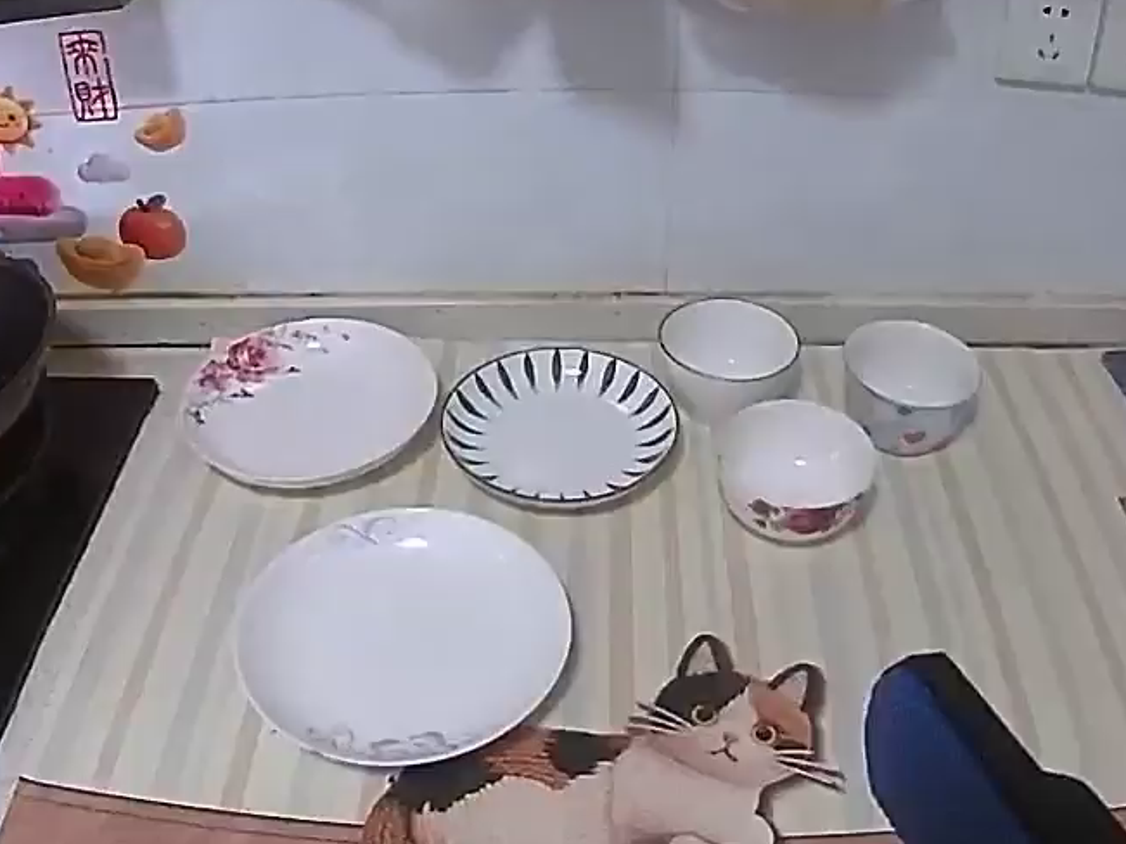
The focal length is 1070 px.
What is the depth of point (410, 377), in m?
0.904
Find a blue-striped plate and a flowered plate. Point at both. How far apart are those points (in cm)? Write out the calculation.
Blue-striped plate: at (561, 426), depth: about 84.3 cm
Flowered plate: at (310, 400), depth: about 89.3 cm
Gap across the image: about 20.6 cm
Depth gap = 89.3 - 84.3 = 5.0 cm
Total distance = sqrt(gap across the image^2 + depth gap^2) = sqrt(20.6^2 + 5.0^2) = 21.2 cm
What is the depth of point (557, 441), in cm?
83.0
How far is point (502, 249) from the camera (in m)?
0.904
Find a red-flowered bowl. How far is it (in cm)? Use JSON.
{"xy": [799, 469], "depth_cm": 72.9}
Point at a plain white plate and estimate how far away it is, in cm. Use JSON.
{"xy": [405, 633], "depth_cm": 68.4}
